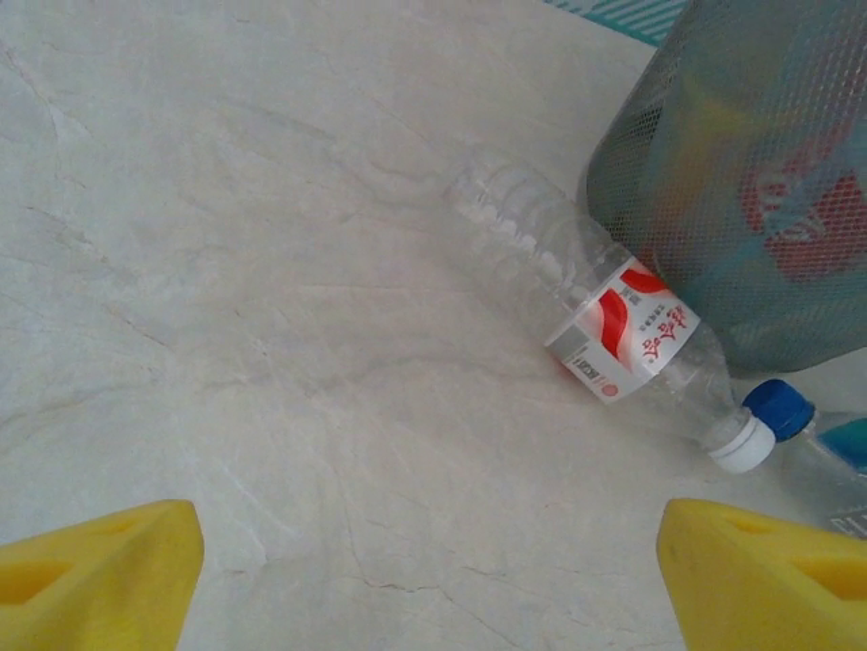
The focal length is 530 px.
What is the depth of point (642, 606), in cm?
27.0
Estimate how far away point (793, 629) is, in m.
0.06
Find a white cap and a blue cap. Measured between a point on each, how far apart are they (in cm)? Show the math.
White cap: pixel (753, 444), depth: about 27.1 cm
Blue cap: pixel (775, 400), depth: about 29.6 cm
Offset in the image plane: about 3.4 cm
Depth offset = 29.6 - 27.1 = 2.5 cm
Distance = sqrt(offset in the image plane^2 + depth offset^2) = sqrt(3.4^2 + 2.5^2) = 4.2 cm
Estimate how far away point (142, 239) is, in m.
0.29
